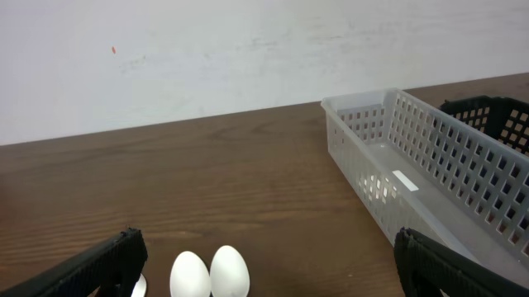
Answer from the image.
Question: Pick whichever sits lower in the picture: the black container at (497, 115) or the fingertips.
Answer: The fingertips

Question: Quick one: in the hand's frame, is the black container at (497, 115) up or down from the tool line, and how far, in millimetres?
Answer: Down: 52 millimetres

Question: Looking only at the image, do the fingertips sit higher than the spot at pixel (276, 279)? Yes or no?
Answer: Yes

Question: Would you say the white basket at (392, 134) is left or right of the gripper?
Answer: Right

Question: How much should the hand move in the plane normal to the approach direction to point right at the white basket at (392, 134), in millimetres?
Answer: Right: 197 millimetres, then down: 96 millimetres

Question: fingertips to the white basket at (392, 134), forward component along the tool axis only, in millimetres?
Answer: Around 324 millimetres

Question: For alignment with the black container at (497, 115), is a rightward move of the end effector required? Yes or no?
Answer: Yes

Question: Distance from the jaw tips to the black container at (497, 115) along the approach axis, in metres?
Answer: Around 0.293 metres

